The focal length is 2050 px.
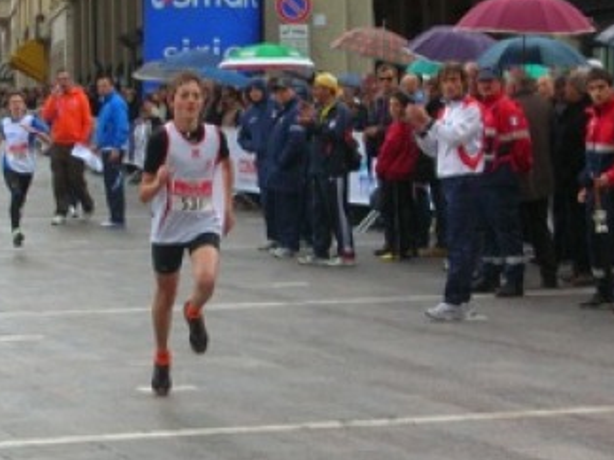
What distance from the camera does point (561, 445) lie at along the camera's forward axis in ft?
30.0

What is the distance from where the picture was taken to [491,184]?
52.4 feet

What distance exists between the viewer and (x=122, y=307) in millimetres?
15115

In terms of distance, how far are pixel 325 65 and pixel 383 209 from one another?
14.7 meters

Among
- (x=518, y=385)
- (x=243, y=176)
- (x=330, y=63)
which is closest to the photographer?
(x=518, y=385)

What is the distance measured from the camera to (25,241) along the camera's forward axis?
861 inches

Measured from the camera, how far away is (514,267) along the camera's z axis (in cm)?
1595

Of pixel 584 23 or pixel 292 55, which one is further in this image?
pixel 292 55

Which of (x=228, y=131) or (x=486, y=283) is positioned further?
(x=228, y=131)

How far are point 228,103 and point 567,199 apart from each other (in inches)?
456

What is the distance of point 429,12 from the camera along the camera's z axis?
3999cm

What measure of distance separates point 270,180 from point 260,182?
0.62m

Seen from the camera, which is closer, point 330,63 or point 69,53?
point 330,63

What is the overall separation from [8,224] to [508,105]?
9736 millimetres

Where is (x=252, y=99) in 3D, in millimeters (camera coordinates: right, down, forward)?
(-589, -1425, 22322)

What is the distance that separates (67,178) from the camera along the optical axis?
24589 mm

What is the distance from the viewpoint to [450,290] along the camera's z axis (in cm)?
1423

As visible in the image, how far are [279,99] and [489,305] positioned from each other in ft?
18.0

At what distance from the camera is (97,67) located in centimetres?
5091

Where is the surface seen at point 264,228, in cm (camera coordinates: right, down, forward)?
(-50, -2, 2407)

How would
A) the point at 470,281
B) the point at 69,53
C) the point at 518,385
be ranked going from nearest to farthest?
the point at 518,385
the point at 470,281
the point at 69,53

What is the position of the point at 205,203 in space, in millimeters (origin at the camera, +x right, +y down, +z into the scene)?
(-554, -145, 11180)

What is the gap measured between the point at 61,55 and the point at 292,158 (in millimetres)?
48708
